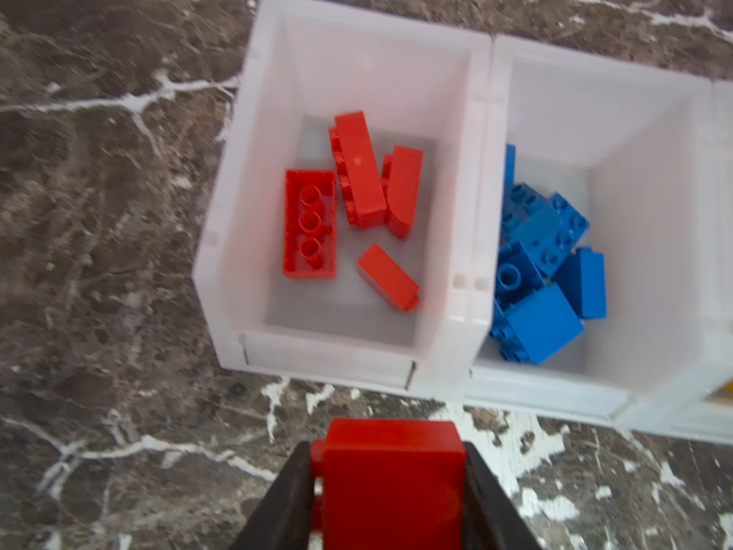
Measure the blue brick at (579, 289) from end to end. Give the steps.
Real span ≈ 4.1 cm
Edge pixels: (578, 248), (580, 318)
Span in the image = sqrt((580 - 578)^2 + (318 - 248)^2) = 70 px
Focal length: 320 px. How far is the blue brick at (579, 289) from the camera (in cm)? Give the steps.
Depth = focal length * real span / span in the image = 320 * 4.1 / 70 = 18.7 cm
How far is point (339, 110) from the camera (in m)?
0.22
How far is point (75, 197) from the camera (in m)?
0.22
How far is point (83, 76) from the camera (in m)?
0.23
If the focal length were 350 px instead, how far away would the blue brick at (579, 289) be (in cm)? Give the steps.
Depth = focal length * real span / span in the image = 350 * 4.1 / 70 = 20.5 cm
